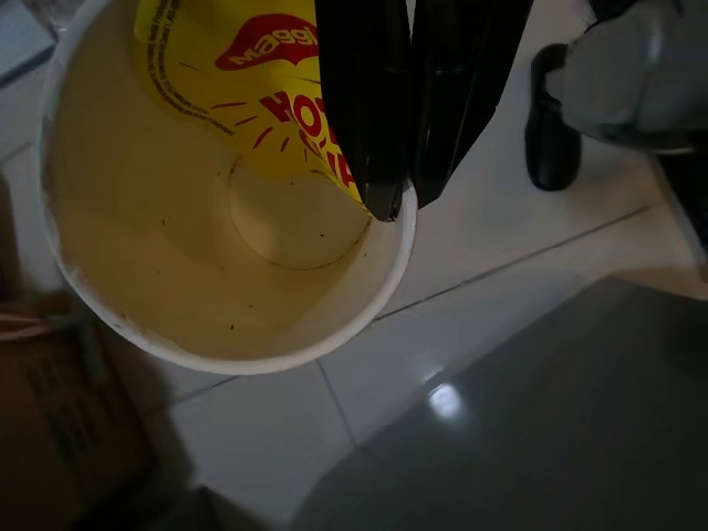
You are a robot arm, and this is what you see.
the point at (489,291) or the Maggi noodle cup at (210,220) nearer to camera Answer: The Maggi noodle cup at (210,220)
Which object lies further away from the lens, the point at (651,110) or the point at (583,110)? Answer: The point at (583,110)
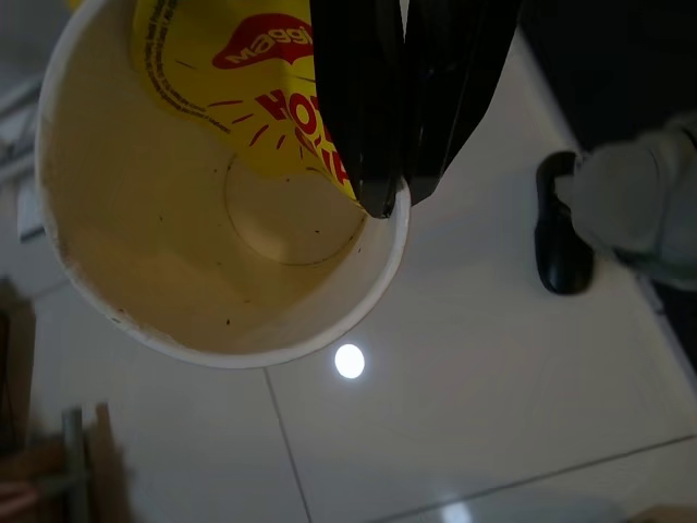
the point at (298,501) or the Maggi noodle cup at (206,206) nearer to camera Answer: The Maggi noodle cup at (206,206)
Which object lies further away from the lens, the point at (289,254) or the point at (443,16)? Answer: The point at (289,254)
